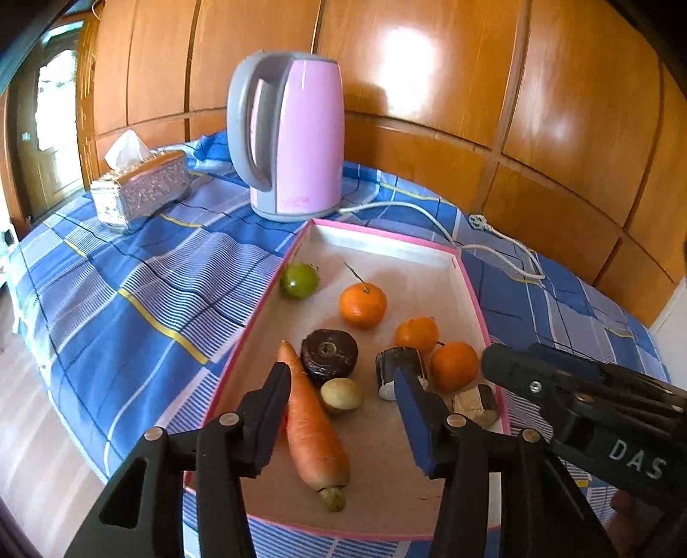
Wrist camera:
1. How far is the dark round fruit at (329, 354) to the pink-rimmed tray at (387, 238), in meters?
0.181m
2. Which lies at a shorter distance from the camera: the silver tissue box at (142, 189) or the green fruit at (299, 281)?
The green fruit
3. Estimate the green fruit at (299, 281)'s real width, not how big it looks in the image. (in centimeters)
3.4cm
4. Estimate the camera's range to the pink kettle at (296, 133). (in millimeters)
274mm
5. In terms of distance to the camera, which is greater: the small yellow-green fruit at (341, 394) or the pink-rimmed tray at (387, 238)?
The pink-rimmed tray
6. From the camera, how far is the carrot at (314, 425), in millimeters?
134mm
